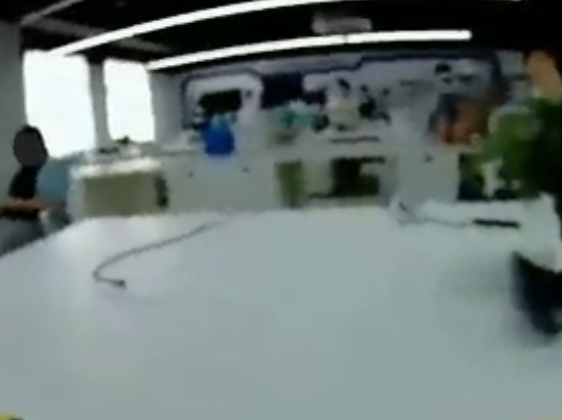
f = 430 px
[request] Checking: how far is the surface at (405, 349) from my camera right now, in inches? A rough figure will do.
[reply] 17in
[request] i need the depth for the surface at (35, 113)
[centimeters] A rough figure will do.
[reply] 418cm
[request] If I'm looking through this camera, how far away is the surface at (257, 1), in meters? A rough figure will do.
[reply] 4.41m
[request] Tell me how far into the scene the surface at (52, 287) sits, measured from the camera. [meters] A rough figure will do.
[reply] 0.72m
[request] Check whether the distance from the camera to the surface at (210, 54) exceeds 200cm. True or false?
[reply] true
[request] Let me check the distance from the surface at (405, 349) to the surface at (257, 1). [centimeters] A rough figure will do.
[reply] 469cm
